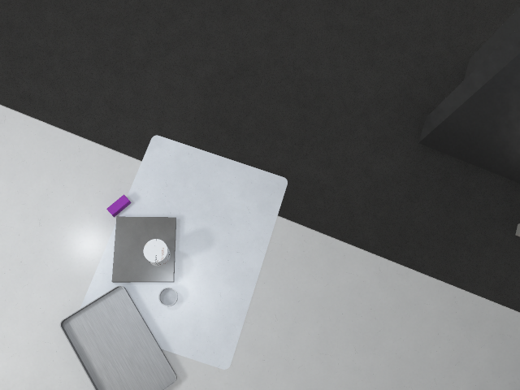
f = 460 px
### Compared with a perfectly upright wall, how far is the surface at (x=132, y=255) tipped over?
roughly 90 deg

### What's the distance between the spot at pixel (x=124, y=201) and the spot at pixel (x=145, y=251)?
roughly 12.6 centimeters

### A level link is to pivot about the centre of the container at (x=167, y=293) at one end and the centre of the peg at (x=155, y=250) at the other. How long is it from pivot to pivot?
roughly 7.9 centimeters

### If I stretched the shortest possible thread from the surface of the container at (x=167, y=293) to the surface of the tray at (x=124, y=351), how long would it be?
roughly 4.1 centimeters

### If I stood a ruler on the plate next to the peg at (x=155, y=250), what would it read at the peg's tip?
roughly 5.5 centimeters

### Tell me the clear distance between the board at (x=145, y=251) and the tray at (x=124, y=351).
roughly 0.6 centimeters

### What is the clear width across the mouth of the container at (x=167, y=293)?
roughly 3.1 centimeters

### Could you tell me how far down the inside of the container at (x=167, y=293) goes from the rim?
roughly 1.2 centimeters

